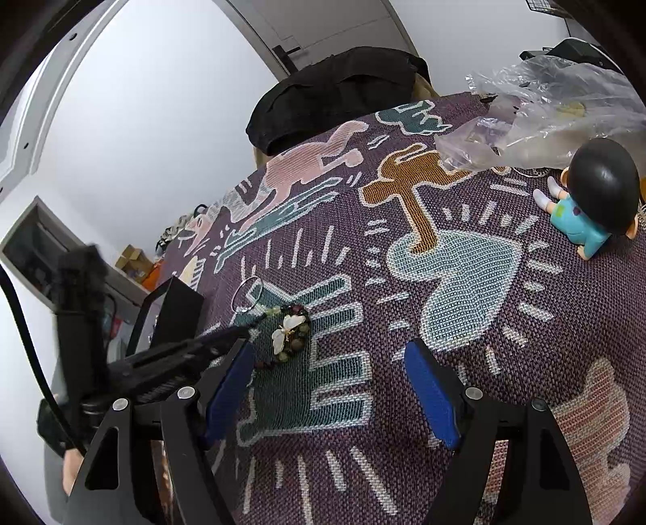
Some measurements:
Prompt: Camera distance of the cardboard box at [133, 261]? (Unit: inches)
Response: 77.8in

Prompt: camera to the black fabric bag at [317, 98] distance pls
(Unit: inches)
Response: 19.9in

